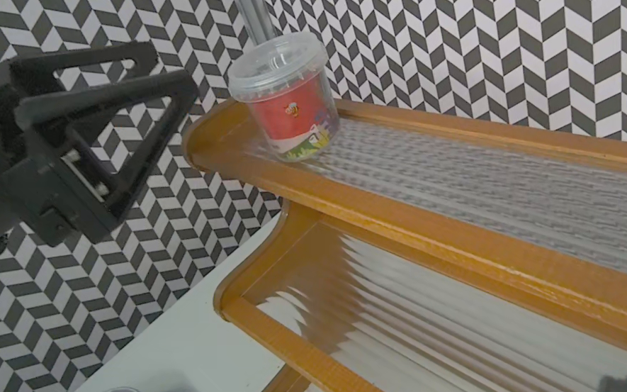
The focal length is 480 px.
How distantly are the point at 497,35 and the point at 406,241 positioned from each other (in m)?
0.312

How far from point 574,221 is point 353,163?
13.4 cm

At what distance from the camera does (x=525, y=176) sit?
0.241 metres

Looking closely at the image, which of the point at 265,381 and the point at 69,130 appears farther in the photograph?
the point at 265,381

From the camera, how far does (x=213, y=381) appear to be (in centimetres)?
59.6

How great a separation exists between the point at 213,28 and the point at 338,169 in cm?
52.3

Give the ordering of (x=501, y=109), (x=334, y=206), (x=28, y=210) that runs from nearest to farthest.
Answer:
1. (x=28, y=210)
2. (x=334, y=206)
3. (x=501, y=109)

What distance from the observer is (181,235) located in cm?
80.6

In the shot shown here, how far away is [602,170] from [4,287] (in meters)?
0.703

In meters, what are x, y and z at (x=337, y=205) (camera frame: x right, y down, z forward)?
(0.015, 0.004, 0.272)

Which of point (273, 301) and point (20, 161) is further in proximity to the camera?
point (273, 301)

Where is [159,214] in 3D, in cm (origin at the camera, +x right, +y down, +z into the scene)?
(-23.5, 2.2, 77.4)

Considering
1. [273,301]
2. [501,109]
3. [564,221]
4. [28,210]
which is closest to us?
[564,221]

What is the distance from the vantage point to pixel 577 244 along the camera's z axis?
0.648 ft

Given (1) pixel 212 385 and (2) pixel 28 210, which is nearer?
(2) pixel 28 210

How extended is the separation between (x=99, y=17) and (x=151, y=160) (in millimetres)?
462

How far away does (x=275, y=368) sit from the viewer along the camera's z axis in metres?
0.578

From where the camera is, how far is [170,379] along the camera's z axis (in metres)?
0.624

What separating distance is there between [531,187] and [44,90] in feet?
0.863

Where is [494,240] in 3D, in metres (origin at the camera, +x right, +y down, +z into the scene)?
(0.082, 0.018, 0.211)

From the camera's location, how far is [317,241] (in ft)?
1.558

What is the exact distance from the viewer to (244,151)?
364 mm

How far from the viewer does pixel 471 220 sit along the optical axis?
0.746 ft
